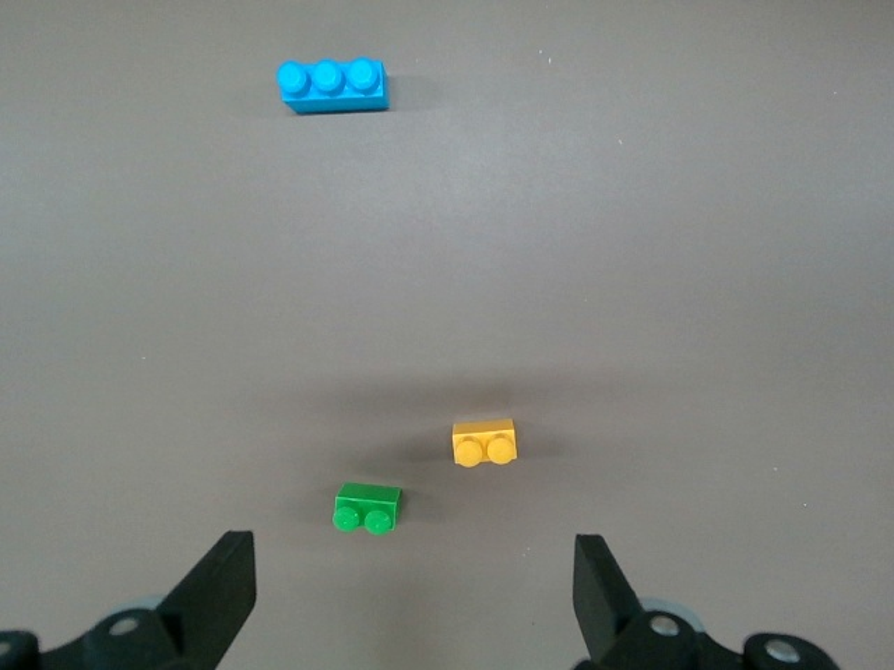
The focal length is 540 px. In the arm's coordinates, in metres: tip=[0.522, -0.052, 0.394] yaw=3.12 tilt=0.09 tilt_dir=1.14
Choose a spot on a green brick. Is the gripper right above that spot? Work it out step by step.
Green brick: pixel (370, 505)
Spot straight below the gripper: (455, 334)
Gap right in the picture ≈ -0.086 m
Gap up in the picture ≈ -0.161 m
Picture right, in the arm's axes = (cos(yaw), sin(yaw)) = (cos(3.12), sin(3.12)) = (-1.000, 0.022)
Picture up, in the arm's axes = (-sin(yaw), cos(yaw)) = (-0.022, -1.000)
Move = gap right × picture right + gap up × picture up = -0.086 × (-1.000, 0.022) + (-0.161) × (-0.022, -1.000) = (0.090, 0.159) m
Target = tip + move = (0.522, -0.052) + (0.090, 0.159) = (0.612, 0.107) m
Length of the move = √(0.090² + 0.159²) = 0.183 m
Lined up (within 0.02 m)? 0.183 ≥ 0.02, so no
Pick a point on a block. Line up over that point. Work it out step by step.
Block: pixel (321, 87)
Spot straight below the gripper: (455, 334)
Gap right in the picture ≈ -0.112 m
Gap up in the picture ≈ 0.230 m
Picture right, in the arm's axes = (cos(yaw), sin(yaw)) = (cos(3.12), sin(3.12)) = (-1.000, 0.022)
Picture up, in the arm's axes = (-sin(yaw), cos(yaw)) = (-0.022, -1.000)
Move = gap right × picture right + gap up × picture up = -0.112 × (-1.000, 0.022) + 0.230 × (-0.022, -1.000) = (0.107, -0.232) m
Target = tip + move = (0.522, -0.052) + (0.107, -0.232) = (0.629, -0.284) m
Length of the move = √(0.107² + (-0.232)²) = 0.255 m
Already lined up (within 0.02 m)? 0.255 ≥ 0.02, so no
